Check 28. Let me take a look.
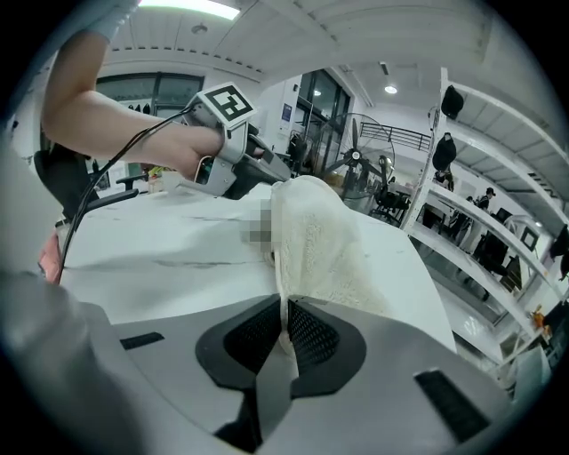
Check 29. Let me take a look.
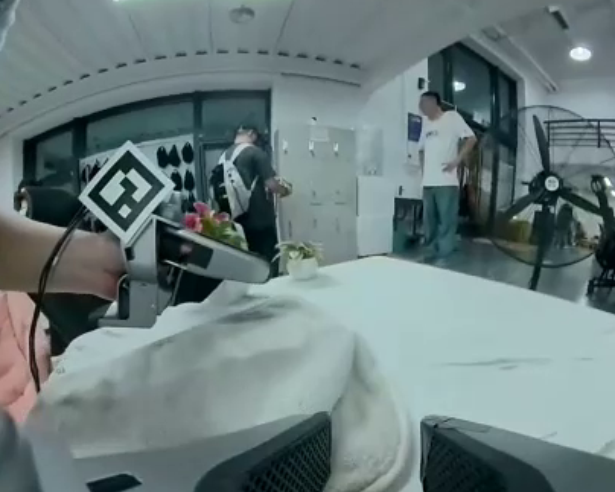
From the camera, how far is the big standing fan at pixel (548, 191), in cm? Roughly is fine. 67 cm.
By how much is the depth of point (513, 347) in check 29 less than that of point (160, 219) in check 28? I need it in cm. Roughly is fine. 4 cm.
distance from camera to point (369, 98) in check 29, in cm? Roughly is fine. 314 cm.
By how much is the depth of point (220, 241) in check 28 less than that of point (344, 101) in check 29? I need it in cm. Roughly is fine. 289 cm.
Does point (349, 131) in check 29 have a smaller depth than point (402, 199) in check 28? No.
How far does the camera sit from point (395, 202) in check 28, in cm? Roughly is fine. 184 cm.
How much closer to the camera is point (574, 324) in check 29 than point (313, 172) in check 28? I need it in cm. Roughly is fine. 490 cm.
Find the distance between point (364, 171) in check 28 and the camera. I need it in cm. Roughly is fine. 107 cm.
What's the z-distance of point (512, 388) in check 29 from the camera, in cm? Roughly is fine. 11 cm.
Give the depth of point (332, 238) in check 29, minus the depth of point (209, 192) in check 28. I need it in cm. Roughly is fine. 271 cm.
